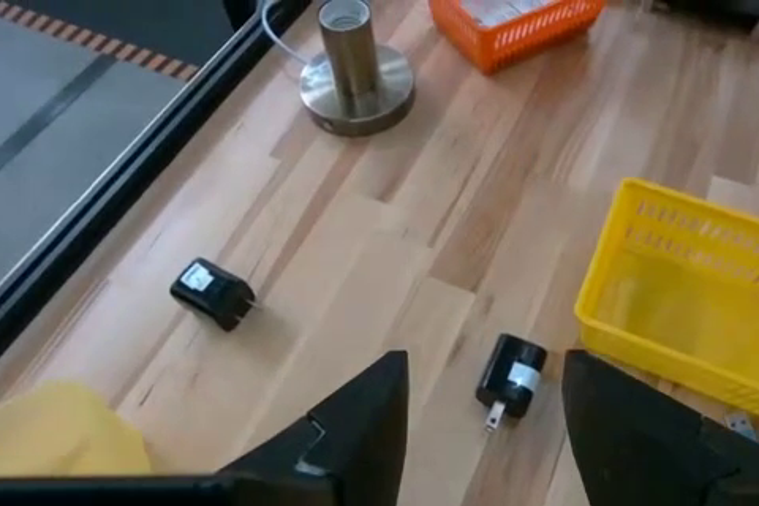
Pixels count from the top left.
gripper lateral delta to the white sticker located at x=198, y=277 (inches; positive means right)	-6.9
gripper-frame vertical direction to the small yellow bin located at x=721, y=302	down
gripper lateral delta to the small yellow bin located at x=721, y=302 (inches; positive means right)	+7.2
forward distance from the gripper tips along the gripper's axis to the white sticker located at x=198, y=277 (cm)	22.1
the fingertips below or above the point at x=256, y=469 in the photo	above
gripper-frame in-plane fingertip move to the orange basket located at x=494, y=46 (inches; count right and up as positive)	+1.1, +4.0
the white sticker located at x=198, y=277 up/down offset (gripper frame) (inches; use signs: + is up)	-2.0
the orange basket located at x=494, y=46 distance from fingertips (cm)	40.6
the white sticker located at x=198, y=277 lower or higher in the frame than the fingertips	higher
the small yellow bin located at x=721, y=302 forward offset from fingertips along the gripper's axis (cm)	24.2
